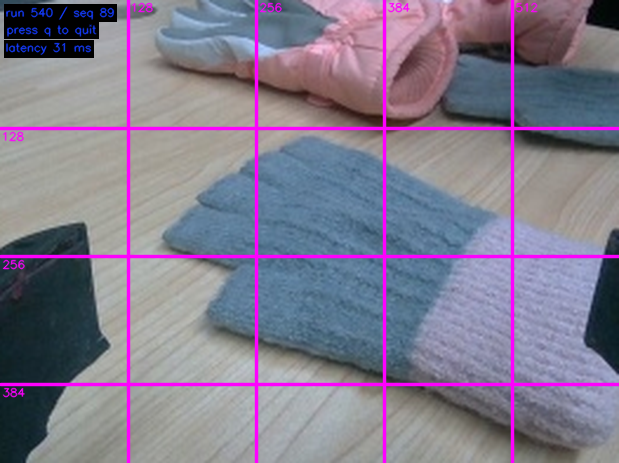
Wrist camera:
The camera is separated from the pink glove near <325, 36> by 28.6 cm.
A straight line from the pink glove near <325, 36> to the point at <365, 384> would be 20.5 cm long.
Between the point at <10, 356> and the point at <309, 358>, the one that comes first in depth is the point at <10, 356>.
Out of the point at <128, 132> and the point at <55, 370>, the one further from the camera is the point at <128, 132>.
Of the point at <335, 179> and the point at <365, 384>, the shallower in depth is the point at <365, 384>.
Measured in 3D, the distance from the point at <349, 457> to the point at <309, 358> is 3.3 cm.
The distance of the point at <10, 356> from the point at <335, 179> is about 16.3 cm.
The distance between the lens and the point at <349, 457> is 13.4 cm.
